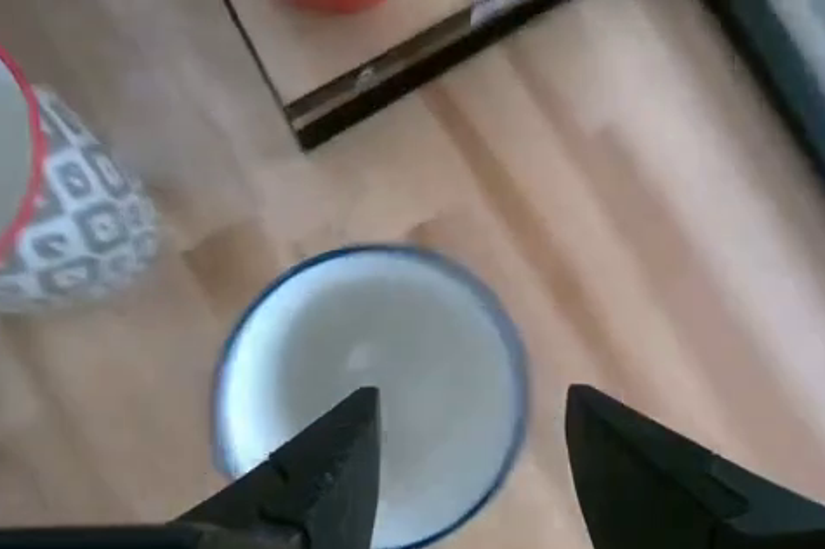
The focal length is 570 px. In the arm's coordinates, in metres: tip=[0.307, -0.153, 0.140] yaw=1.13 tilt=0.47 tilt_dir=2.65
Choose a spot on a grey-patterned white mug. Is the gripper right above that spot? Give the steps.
Grey-patterned white mug: at (7, 218)
Going straight down, the gripper lands at: (439, 390)
Gap right in the picture: about -0.124 m
Gap up in the picture: about 0.049 m
Picture right, in the arm's axes = (cos(yaw), sin(yaw)) = (cos(1.13), sin(1.13)) = (0.427, 0.904)
Picture up, in the arm's axes = (-sin(yaw), cos(yaw)) = (-0.904, 0.427)
Move = gap right * picture right + gap up * picture up = -0.124 * (0.427, 0.904) + 0.049 * (-0.904, 0.427) = (-0.097, -0.091) m
Goal = tip + move = (0.307, -0.153) + (-0.097, -0.091) = (0.210, -0.244) m
Distance to move = sqrt((-0.097)^2 + (-0.091)^2) = 0.133 m
Lined up (within 0.02 m)? 0.133 >= 0.02, so no
